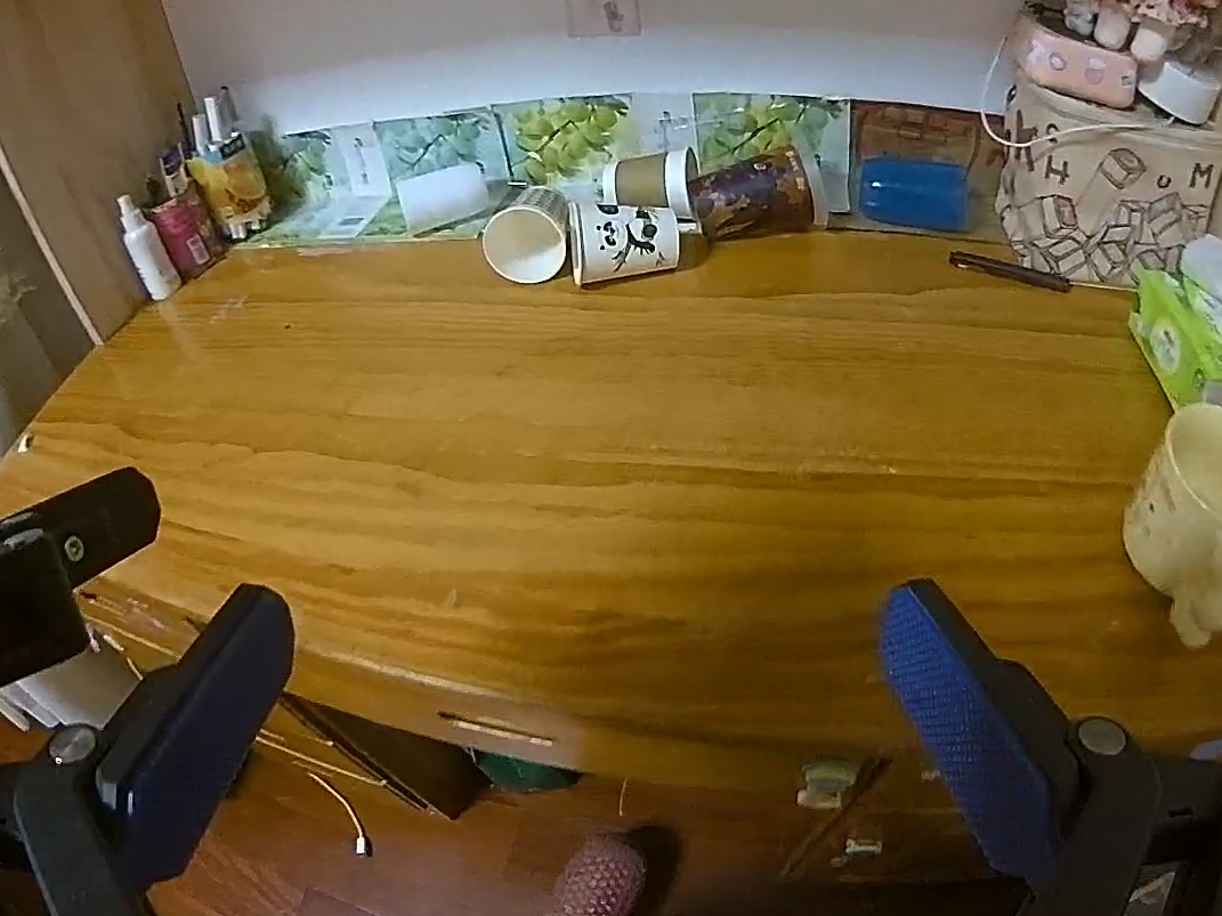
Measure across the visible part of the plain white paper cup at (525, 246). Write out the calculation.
Actual size ~ 8.3 cm
Edges: (525, 191), (525, 283)
Size in the image = 283 - 191 = 92 px
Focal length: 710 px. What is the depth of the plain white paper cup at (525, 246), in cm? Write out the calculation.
Depth = focal length * actual size / size in the image = 710 * 8.3 / 92 = 64.1 cm
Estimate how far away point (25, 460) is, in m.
0.551
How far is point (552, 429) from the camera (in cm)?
48.7
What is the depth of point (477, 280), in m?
0.648
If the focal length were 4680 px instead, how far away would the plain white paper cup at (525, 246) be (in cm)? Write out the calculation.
Depth = focal length * actual size / size in the image = 4680 * 8.3 / 92 = 422.2 cm
